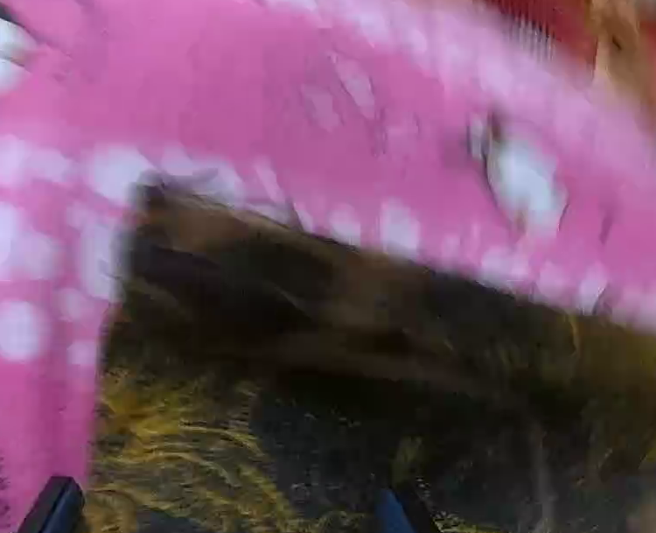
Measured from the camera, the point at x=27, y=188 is 13.7 centimetres away.
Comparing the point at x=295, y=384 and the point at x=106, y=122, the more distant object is the point at x=106, y=122.
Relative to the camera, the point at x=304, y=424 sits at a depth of 12.2 centimetres.
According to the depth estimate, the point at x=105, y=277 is 13.3 centimetres from the camera.
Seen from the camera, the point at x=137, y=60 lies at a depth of 16.0 centimetres.
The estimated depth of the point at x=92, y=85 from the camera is 15.3 centimetres.
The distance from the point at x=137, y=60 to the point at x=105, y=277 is 7.6 centimetres.
